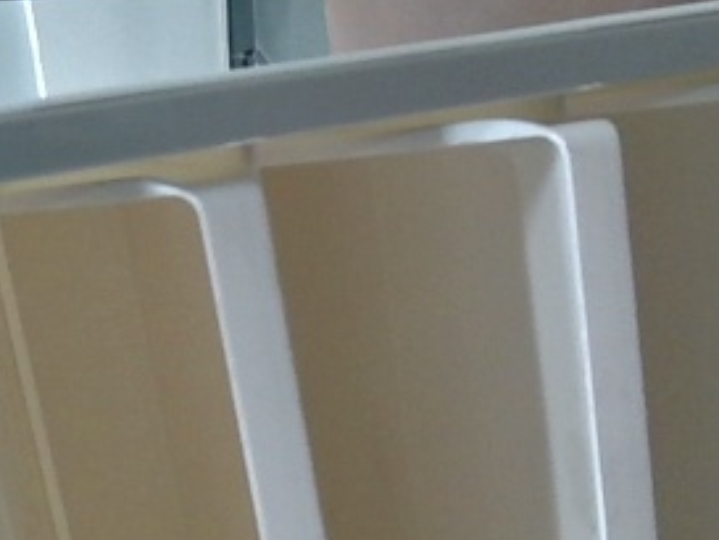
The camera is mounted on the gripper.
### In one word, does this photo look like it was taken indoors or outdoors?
Indoors

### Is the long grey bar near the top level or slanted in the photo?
The grey bar is slanted, rising toward the right.

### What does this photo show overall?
It is a tilted, slightly blurry close-up of a structure with a grey bar running across the top and pale frame-like pieces below it. Tan or beige panels fill the spaces between the pale pieces. Above the bar there are light bluish areas on the left and a pinkish area on the right.

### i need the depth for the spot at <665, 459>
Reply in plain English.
The spot at <665, 459> sits 23.0 centimeters from the camera.

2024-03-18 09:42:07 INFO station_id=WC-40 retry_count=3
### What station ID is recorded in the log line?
The station ID is WC-40.

